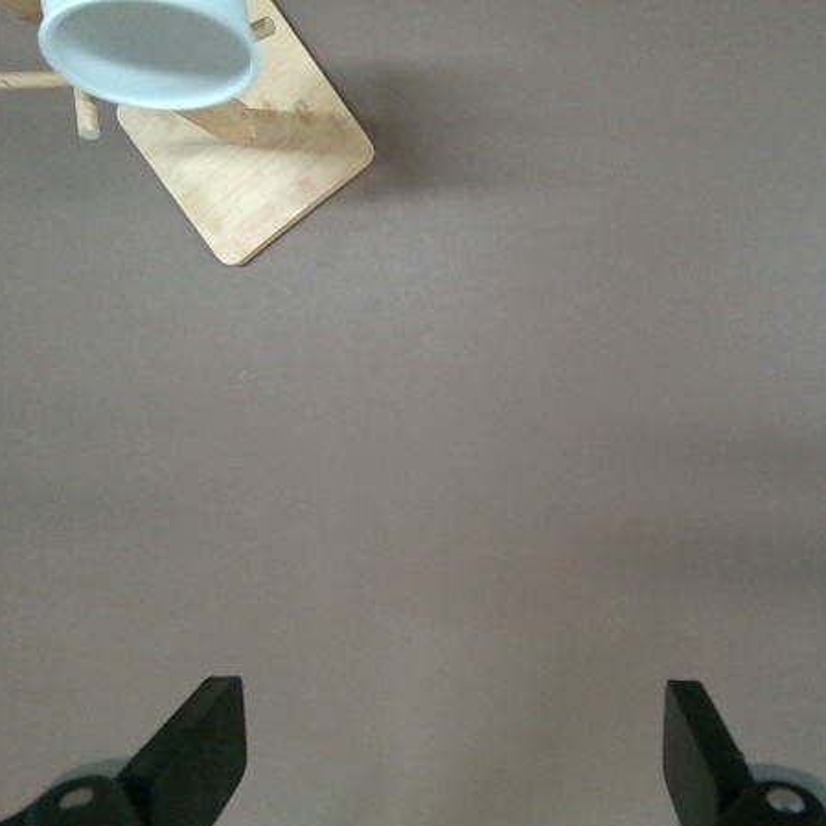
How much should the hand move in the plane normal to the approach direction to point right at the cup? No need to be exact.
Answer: 15 centimeters to the left and 24 centimeters up.
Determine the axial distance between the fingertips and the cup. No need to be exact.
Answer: 19 centimeters.
